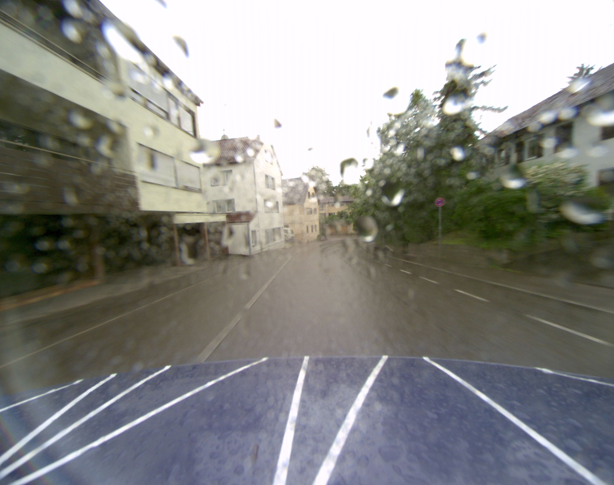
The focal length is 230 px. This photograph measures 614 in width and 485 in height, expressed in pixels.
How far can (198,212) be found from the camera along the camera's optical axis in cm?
1130

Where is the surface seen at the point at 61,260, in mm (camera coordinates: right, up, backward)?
(-7955, -583, -7514)

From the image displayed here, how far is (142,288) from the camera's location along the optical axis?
8168 millimetres

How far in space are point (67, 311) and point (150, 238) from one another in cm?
808

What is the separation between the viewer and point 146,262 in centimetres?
1281

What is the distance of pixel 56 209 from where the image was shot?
5.30 m

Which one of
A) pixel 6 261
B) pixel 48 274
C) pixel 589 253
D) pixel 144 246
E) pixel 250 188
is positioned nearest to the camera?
pixel 6 261

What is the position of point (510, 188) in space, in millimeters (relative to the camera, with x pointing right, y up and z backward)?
(7420, 1958, -8392)

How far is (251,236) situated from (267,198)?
561cm

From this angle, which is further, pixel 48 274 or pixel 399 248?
pixel 399 248

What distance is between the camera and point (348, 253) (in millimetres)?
19947

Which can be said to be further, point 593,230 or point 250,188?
point 250,188

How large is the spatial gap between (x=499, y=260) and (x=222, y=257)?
55.9ft

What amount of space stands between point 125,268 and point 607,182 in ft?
73.4

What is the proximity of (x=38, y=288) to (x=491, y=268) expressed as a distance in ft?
49.6

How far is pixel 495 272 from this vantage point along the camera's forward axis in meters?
8.58

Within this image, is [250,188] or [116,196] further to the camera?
[250,188]

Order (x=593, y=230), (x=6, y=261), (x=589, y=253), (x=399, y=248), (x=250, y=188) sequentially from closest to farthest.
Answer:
1. (x=6, y=261)
2. (x=589, y=253)
3. (x=593, y=230)
4. (x=399, y=248)
5. (x=250, y=188)

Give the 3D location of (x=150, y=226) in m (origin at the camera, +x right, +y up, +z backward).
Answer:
(-8.17, 0.83, -12.10)

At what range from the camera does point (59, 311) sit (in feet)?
19.2

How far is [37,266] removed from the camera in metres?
6.85

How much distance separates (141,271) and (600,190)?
19693mm

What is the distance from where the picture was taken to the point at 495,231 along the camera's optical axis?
8632 mm
